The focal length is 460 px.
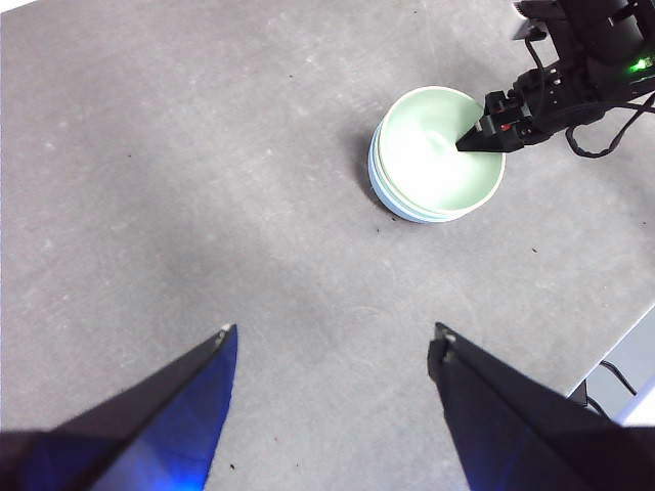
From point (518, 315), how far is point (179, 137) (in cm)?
44.1

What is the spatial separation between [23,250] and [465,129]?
1.602 ft

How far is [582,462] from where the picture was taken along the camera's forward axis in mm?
66

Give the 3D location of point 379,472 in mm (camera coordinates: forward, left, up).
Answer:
(426, -40, -206)

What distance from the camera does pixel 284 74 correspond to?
0.621 meters

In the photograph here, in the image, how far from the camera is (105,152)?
53.9cm

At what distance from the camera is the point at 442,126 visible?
1.748ft

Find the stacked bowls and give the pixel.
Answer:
[435, 153]

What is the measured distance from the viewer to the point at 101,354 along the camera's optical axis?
1.457 feet

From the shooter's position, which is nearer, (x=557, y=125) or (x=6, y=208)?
(x=557, y=125)

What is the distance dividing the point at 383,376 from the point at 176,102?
41.2 centimetres

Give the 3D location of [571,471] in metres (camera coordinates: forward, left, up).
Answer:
(0.069, -0.035, -0.033)

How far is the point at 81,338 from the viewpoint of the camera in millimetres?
449

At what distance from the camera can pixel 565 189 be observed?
0.591 metres

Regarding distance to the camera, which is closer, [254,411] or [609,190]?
[254,411]

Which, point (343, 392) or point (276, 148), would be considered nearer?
point (343, 392)

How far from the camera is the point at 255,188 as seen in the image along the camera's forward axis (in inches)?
21.29

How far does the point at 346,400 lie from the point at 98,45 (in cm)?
54.1
